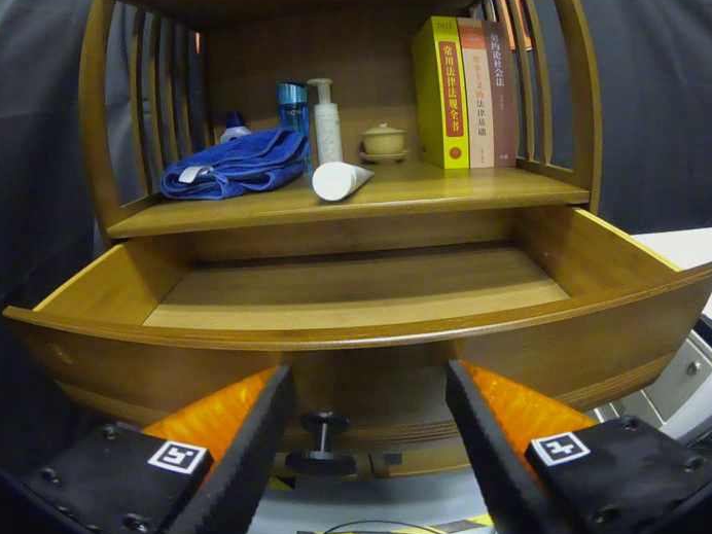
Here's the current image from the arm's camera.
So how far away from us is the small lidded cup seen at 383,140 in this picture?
50.2 centimetres
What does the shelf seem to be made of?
It seems to be made of wood.
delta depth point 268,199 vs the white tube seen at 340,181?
5.4 centimetres
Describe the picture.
A gripper with orange and black fingers faces a brown cabinet with an empty open drawer, below a shelf holding a blue towel, bottles, a white tube, a small lidded pot and three thick books.
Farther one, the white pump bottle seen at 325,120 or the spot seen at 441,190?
the white pump bottle
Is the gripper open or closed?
The gripper is open.
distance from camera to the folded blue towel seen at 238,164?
36.5 centimetres
